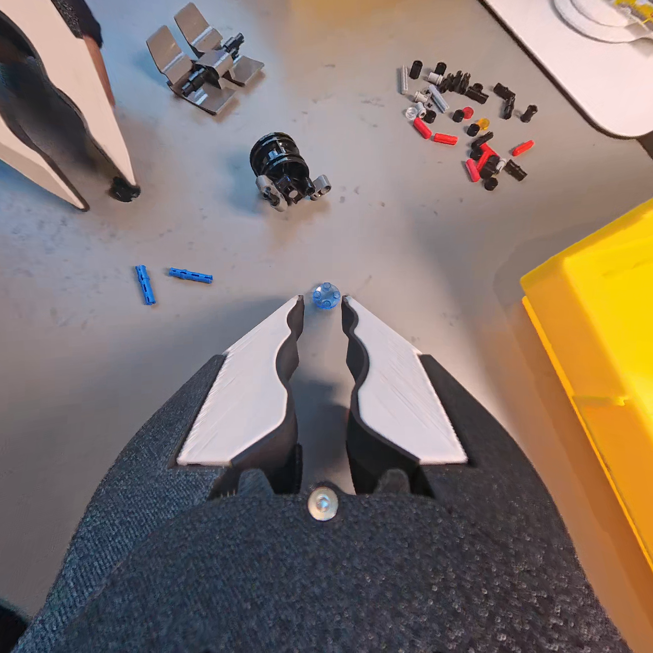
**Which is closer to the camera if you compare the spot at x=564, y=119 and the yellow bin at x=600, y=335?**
the yellow bin at x=600, y=335

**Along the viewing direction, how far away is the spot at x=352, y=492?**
approx. 14.3 cm

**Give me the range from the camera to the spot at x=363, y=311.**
approx. 12.0 cm

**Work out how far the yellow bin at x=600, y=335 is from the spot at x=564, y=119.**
approx. 19.4 cm

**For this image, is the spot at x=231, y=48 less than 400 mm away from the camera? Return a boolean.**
true

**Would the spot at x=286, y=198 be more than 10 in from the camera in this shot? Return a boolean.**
false

